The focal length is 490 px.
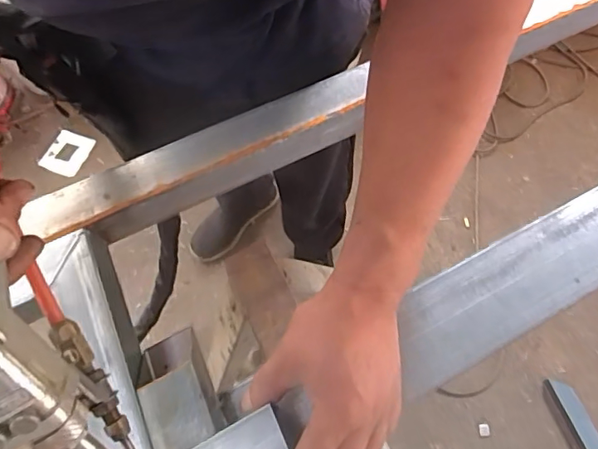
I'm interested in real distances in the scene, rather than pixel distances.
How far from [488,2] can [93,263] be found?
13.64 inches

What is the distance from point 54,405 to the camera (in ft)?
0.868

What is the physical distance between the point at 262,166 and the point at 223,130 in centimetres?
4.7

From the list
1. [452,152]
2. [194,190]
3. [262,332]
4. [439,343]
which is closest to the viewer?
[452,152]

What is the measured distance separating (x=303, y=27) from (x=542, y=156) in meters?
1.077

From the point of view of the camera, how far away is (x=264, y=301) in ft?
1.675

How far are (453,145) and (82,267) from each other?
29.8 cm

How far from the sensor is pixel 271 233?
4.208ft

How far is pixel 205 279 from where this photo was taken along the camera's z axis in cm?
126.2

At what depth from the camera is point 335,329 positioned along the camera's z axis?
334 mm

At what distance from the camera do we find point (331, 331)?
0.336 metres

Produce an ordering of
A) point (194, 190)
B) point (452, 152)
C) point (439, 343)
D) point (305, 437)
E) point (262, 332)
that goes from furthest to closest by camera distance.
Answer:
point (262, 332), point (194, 190), point (439, 343), point (305, 437), point (452, 152)

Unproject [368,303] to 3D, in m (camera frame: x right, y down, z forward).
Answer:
(0.050, 0.052, 0.332)

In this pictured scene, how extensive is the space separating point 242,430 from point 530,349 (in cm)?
94.2

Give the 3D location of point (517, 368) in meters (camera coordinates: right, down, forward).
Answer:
(0.501, 0.325, 1.079)

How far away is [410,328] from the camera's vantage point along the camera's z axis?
404mm

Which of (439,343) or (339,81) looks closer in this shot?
(439,343)

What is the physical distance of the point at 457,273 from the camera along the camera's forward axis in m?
0.412

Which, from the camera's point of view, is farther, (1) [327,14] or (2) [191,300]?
(2) [191,300]

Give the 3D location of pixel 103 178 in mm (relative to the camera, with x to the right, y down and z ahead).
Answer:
(-161, -42, 450)

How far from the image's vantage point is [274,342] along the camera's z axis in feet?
1.621

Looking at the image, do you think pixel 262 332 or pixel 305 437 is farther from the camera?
pixel 262 332

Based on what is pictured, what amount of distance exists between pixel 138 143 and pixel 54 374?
1.525 feet
